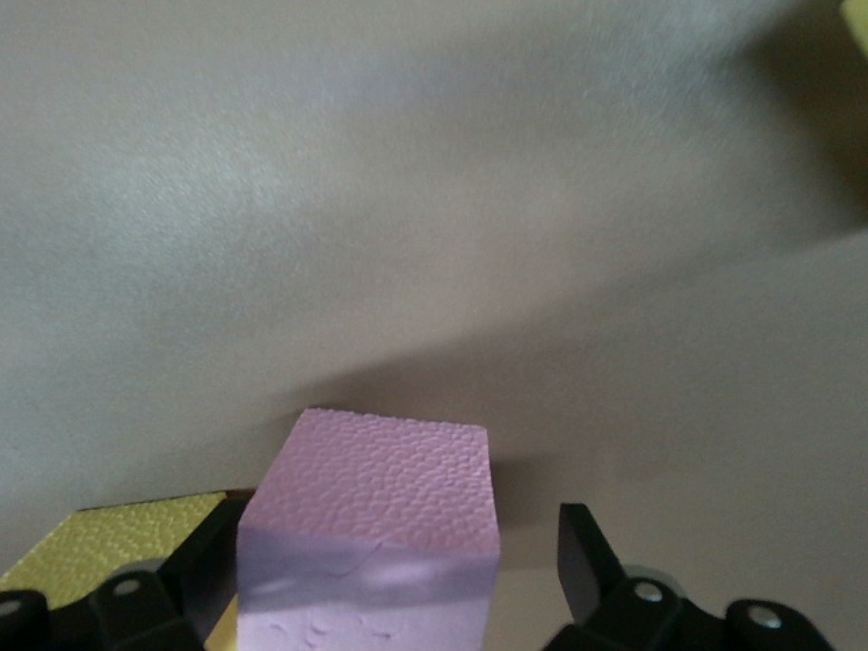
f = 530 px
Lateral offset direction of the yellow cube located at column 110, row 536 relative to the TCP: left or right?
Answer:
left
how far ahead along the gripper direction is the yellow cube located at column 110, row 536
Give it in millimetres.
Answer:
7 millimetres
